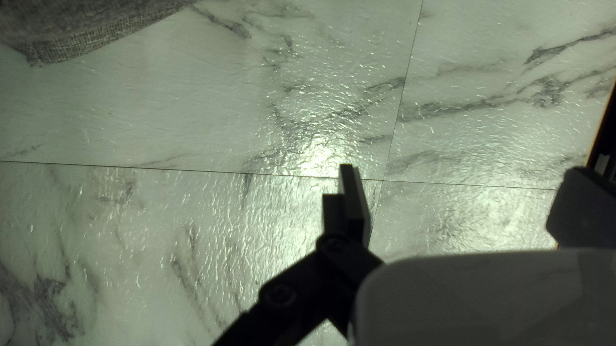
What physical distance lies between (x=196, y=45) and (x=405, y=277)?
0.211m

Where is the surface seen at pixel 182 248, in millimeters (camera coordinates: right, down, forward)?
(-97, 50, 267)

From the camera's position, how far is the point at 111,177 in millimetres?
233

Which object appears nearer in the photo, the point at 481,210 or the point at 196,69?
the point at 196,69

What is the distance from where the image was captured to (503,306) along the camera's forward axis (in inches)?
2.74

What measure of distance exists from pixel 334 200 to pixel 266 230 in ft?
0.551

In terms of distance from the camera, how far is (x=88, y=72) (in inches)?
8.29

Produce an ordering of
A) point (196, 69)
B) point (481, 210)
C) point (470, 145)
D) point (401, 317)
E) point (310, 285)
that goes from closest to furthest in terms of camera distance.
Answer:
point (401, 317) < point (310, 285) < point (196, 69) < point (470, 145) < point (481, 210)

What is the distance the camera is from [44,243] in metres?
0.228

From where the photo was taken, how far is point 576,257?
0.081 metres

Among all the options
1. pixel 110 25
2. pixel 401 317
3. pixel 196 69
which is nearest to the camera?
pixel 401 317

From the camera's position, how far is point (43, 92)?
20.5cm

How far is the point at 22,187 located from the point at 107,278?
0.081 meters

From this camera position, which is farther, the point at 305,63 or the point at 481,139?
the point at 481,139

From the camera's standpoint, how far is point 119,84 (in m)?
0.219

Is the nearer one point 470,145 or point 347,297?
point 347,297

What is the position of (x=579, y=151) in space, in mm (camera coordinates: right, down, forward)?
(339, -39, 441)

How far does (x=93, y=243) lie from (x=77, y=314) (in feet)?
0.184

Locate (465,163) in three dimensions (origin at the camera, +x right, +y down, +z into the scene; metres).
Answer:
(0.162, -0.020, 0.366)

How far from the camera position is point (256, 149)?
0.268m

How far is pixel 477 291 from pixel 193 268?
0.798 ft

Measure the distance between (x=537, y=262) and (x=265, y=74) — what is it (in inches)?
8.51

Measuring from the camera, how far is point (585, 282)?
74 millimetres
